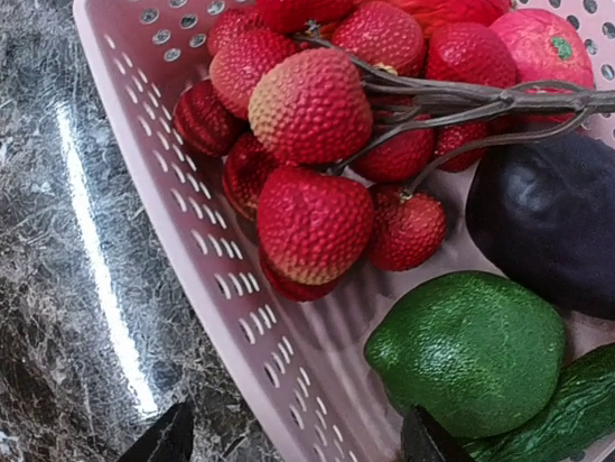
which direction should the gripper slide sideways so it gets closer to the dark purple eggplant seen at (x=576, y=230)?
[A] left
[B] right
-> B
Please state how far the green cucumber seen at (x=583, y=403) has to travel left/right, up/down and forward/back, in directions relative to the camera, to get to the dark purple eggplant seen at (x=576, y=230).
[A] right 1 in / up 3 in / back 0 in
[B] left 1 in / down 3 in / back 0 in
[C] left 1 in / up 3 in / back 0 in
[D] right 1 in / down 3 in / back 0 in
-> C
